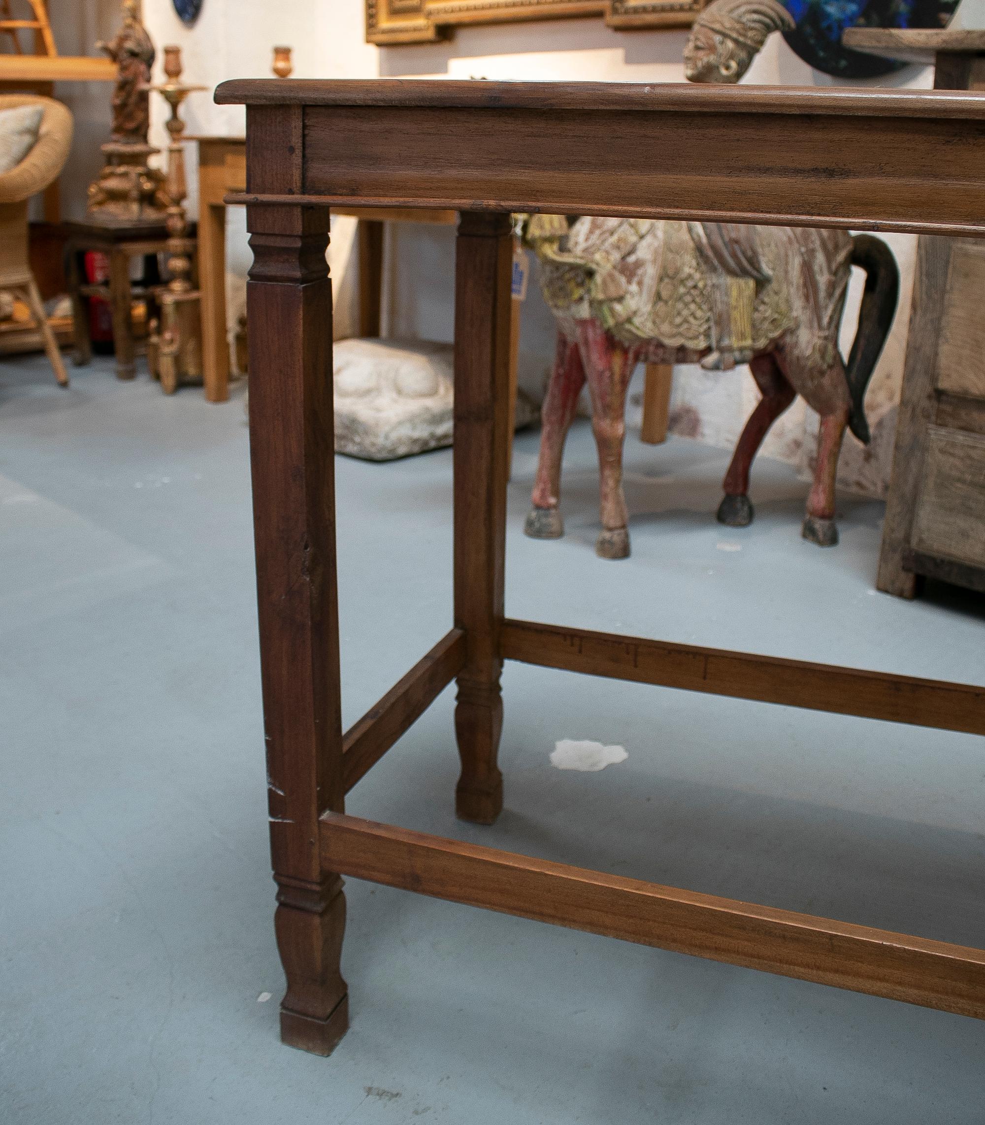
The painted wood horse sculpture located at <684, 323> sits 2.89m from the camera.
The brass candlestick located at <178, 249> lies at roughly 4.09m from the camera.
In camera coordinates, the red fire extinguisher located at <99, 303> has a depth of 4.65m.
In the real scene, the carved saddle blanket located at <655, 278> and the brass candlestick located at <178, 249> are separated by 1.59m, point to point.
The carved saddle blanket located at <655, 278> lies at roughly 2.86m from the camera.
